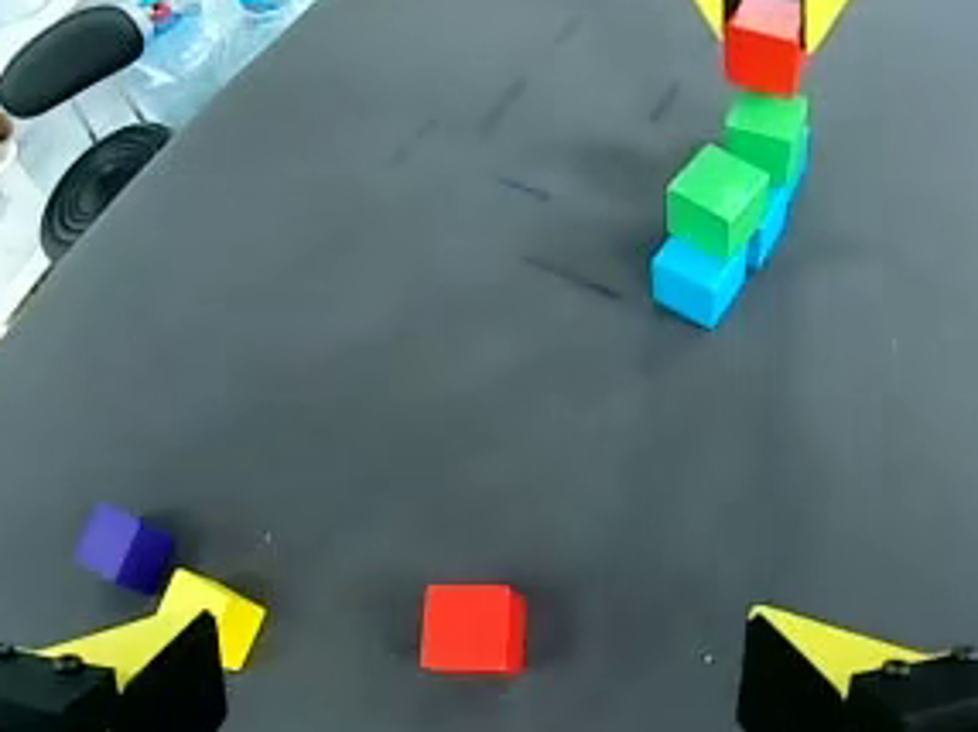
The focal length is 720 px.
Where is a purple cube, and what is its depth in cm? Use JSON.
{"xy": [121, 545], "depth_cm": 27.8}
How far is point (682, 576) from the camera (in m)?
0.25
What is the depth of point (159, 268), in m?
0.40
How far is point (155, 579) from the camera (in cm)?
29.3
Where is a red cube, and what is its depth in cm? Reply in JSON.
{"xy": [470, 620], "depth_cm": 23.3}
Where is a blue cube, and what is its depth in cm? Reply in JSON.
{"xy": [699, 285], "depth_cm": 27.7}
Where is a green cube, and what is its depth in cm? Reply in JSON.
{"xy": [712, 200], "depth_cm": 25.7}
